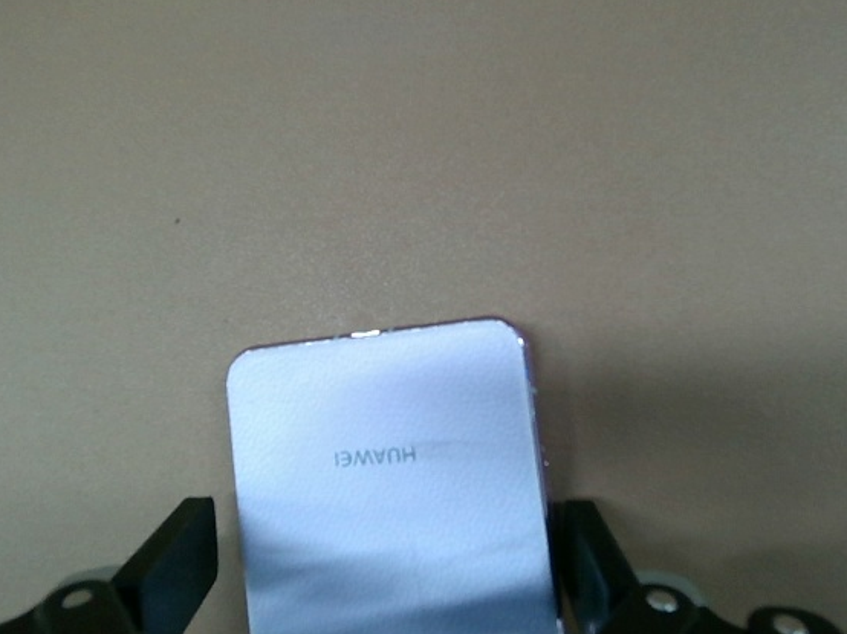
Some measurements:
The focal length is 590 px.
Query: How far does the phone at (389, 498) sit from the gripper fingertips?
Result: 0.026 meters, roughly.
